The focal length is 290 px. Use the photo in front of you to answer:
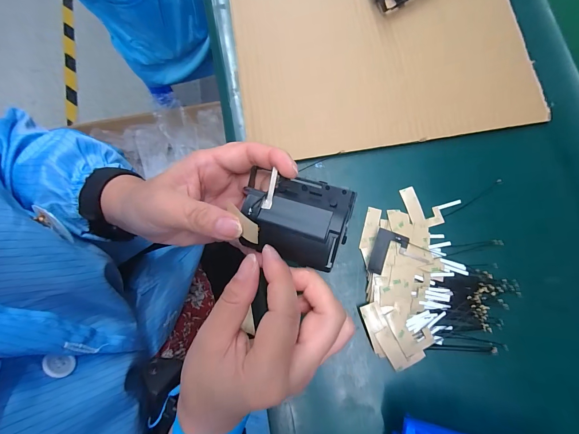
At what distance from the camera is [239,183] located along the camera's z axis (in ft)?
0.68

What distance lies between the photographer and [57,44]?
1258 millimetres

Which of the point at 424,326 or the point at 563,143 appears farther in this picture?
the point at 563,143

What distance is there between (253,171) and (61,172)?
16.1cm

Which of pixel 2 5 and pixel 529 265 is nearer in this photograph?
pixel 529 265

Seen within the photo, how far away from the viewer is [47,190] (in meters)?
0.23

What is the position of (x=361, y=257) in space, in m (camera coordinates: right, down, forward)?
(0.068, 0.039, 0.275)

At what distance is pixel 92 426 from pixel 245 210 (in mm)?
178

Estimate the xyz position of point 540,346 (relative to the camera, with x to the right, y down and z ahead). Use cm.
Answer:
(22.1, 11.4, 25.7)

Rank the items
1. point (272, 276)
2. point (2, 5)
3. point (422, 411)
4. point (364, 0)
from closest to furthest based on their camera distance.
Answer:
point (272, 276), point (422, 411), point (364, 0), point (2, 5)

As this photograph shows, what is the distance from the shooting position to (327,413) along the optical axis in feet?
0.83

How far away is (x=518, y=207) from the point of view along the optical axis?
27.8 cm

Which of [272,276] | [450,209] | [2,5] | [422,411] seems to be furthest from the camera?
[2,5]

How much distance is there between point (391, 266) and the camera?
260mm

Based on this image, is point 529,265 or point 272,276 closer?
point 272,276

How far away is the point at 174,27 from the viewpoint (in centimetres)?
65.2

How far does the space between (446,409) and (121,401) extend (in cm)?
25.9

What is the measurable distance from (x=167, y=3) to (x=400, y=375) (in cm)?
77.4

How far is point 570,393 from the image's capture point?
0.25m

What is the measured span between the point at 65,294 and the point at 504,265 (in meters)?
0.36

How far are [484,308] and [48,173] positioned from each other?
0.38 metres

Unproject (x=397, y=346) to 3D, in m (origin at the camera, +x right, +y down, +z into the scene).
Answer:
(0.093, 0.111, 0.250)

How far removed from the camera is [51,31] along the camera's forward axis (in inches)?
52.17
